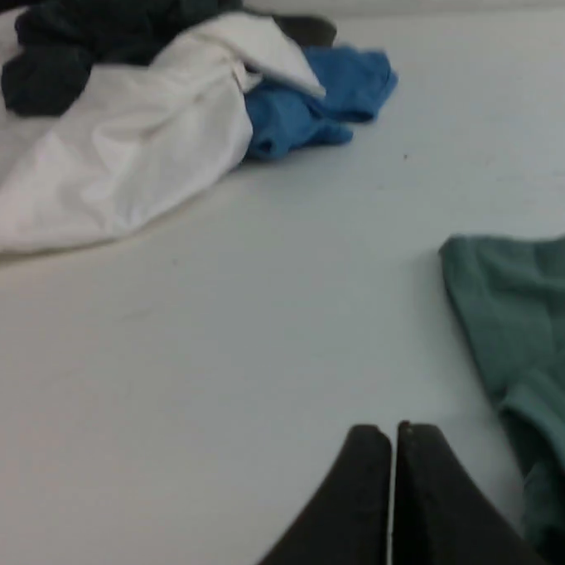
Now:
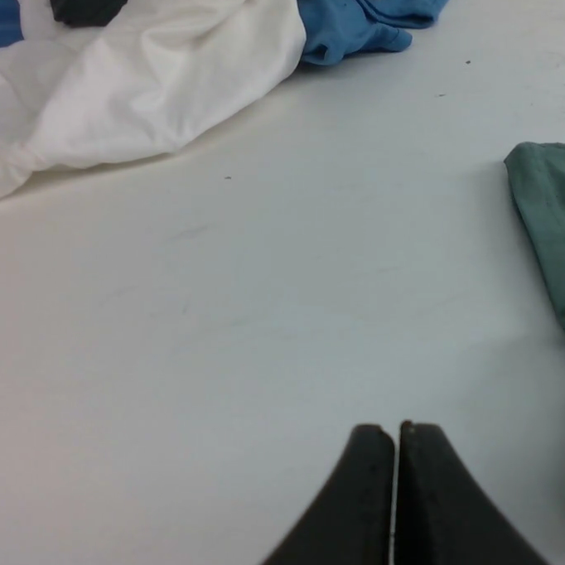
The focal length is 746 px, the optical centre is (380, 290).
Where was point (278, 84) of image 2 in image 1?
[226, 174]
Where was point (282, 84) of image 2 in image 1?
[230, 173]
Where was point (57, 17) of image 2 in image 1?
[9, 107]
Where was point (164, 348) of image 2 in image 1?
[108, 432]
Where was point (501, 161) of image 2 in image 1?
[436, 251]
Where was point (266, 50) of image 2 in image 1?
[214, 143]
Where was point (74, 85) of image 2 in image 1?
[25, 174]
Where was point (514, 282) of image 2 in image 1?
[448, 366]
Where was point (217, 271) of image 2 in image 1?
[163, 355]
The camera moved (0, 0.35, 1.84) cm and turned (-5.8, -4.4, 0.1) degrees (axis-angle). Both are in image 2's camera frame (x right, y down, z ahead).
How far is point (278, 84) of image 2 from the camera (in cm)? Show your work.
Same point in image 1: (226, 174)
Lens distortion: small
Corrected for the turn = (226, 174) rotated by (5.8, 4.4, -0.1) degrees = (282, 97)
Parallax in y = 97 - 84 = 13 px
Pixels from centre = 97 - 290 = -193 px
Depth = (focal length · move down - pixels from centre · move ahead) / parallax = (746 · 0.35 - (-193) · 1.84) / 13 = (261.1 - (-355.12)) / 13 = 616.22 / 13 = 47.4 cm
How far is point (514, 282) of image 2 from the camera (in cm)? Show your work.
Same point in image 1: (448, 366)
Lens distortion: small
Corrected for the turn = (448, 366) rotated by (5.8, 4.4, -0.1) degrees = (506, 290)
Parallax in x = 506 - 514 = -8 px, too small to triangulate
Depth ≈ 32.4 cm
